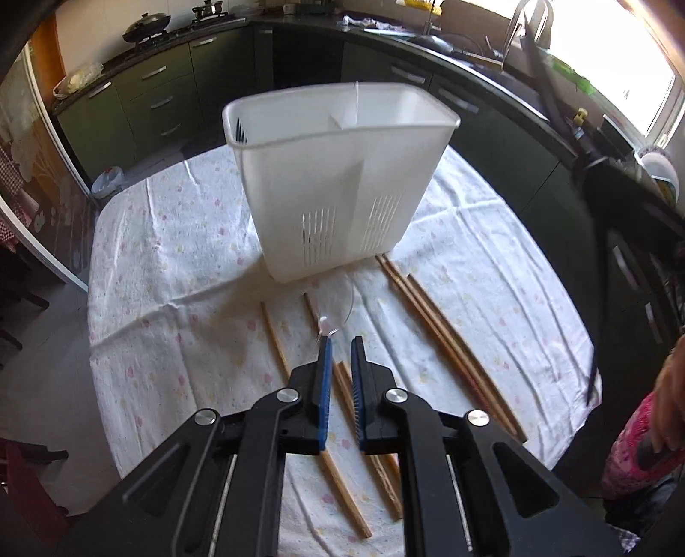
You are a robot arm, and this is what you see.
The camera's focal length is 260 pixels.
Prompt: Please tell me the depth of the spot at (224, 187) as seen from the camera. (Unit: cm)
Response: 30.0 cm.

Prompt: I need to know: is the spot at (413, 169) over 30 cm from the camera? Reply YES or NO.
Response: NO.

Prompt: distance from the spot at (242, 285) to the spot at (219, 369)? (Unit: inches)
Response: 3.2 in.

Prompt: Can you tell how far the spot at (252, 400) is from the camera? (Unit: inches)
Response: 7.7 in.

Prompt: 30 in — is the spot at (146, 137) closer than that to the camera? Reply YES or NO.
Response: NO.

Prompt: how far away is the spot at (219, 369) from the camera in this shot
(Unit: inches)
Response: 8.0 in.

